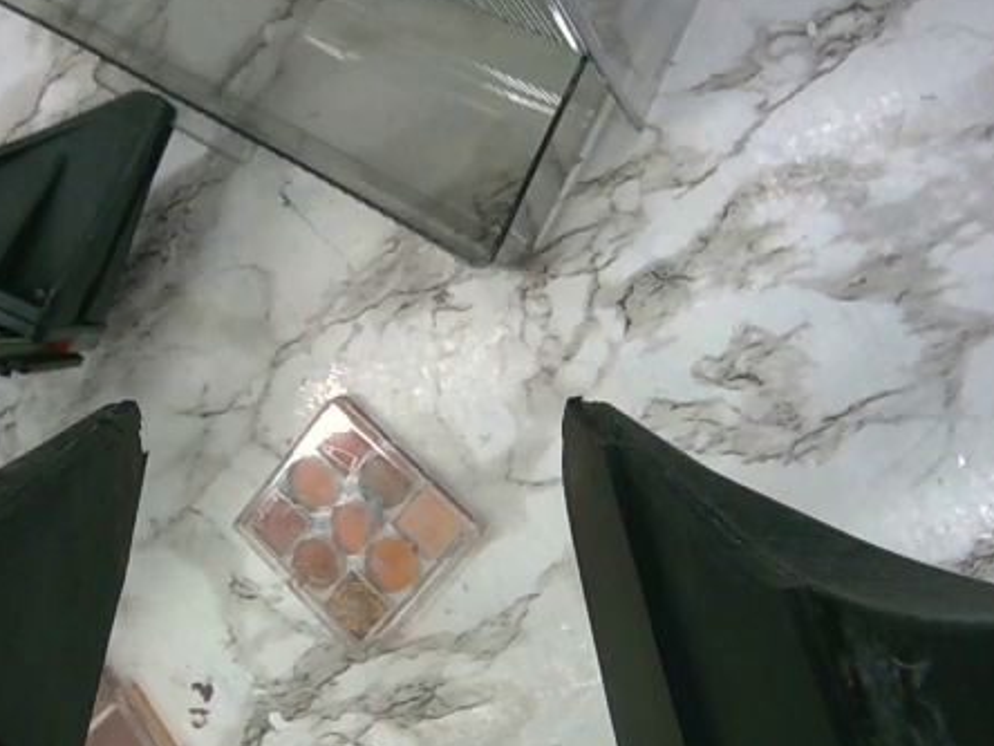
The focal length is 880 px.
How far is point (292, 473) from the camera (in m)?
0.322
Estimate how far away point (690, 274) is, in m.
0.278
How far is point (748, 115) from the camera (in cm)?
27.3
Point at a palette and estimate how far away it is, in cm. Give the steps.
Pixel: (361, 529)
Endpoints: (285, 460), (426, 595)
Size in pixels = √((426 - 285)² + (595 - 460)²) = 195 px
True size ≈ 7.0 cm
Distance = focal length × true size / size in pixels = 880 × 7.0 / 195 = 31.6 cm
